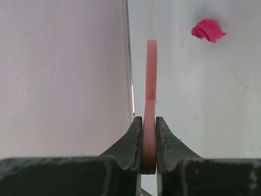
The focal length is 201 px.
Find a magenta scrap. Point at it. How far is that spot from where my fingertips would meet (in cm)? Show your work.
Where the fingertips would meet: at (151, 120), depth ≈ 14.9 cm
Magenta scrap: at (208, 30), depth ≈ 28.2 cm
Forward = object depth − fingertip depth = 28.2 − 14.9 = 13.3 cm
Right of the fingertips ≈ 7.9 cm
Down from the fingertips ≈ -11.1 cm
Distance = √(forward² + right² + down²) = √(13.3² + 7.9² + (-11.1)²) = 19.0 cm
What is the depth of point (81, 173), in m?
0.033
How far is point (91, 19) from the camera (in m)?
0.443
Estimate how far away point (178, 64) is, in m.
0.360
